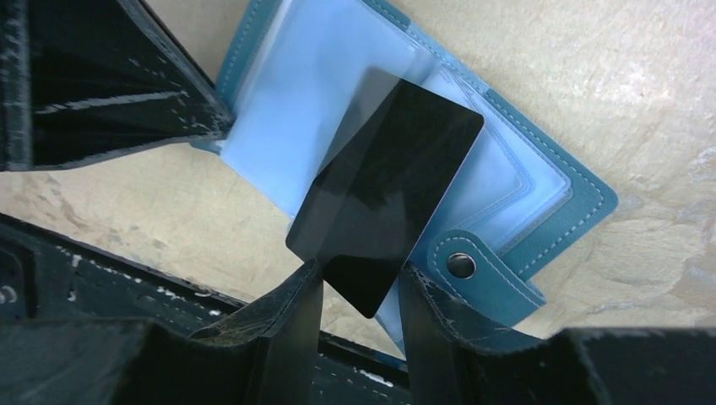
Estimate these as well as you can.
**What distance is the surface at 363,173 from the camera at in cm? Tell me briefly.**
Depth: 14.3 cm.

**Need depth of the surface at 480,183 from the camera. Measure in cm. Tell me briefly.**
About 13.5 cm.

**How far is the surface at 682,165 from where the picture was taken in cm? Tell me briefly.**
Roughly 13.1 cm from the viewpoint.

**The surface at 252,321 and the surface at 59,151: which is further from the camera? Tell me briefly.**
The surface at 59,151, it's more distant.

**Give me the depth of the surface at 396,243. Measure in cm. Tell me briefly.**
It's 13.7 cm away.

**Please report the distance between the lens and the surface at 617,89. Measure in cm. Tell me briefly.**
The surface at 617,89 sits about 13.1 cm away.

